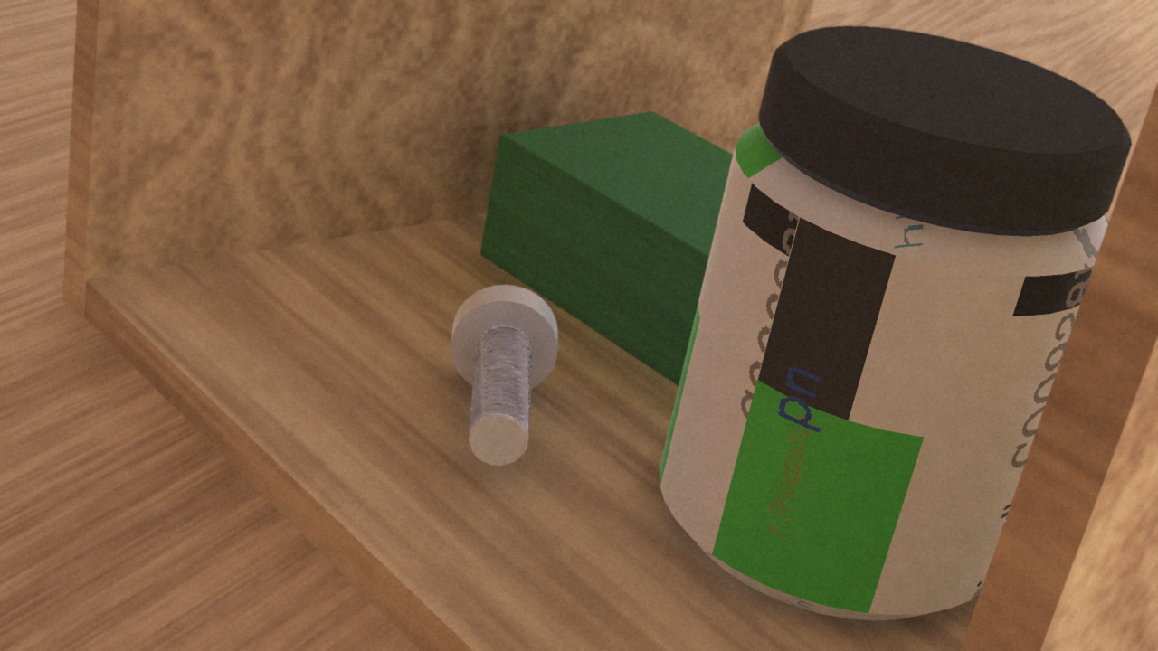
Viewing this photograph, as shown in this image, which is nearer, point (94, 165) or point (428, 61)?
point (94, 165)

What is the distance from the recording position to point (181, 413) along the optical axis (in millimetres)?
363

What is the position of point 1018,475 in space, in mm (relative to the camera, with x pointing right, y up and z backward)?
(80, -27, -314)

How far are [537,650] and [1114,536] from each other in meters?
0.12

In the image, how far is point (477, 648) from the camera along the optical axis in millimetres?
296

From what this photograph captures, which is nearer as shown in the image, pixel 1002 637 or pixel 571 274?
pixel 1002 637

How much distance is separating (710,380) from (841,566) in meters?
0.04

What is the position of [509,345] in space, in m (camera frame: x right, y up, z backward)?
(-0.014, -0.004, -0.359)

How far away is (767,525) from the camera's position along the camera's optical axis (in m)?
0.31

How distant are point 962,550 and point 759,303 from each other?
2.36 inches

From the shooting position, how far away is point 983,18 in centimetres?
77.1

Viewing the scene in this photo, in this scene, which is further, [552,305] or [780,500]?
[552,305]

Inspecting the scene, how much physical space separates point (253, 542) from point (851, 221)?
128 millimetres

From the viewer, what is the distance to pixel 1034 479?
200 millimetres

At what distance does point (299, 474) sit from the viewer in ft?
1.09

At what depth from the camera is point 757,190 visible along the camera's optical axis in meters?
0.30

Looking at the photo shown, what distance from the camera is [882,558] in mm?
310

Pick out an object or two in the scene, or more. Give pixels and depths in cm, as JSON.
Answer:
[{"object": "jar", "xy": [885, 316], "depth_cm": 28.9}]
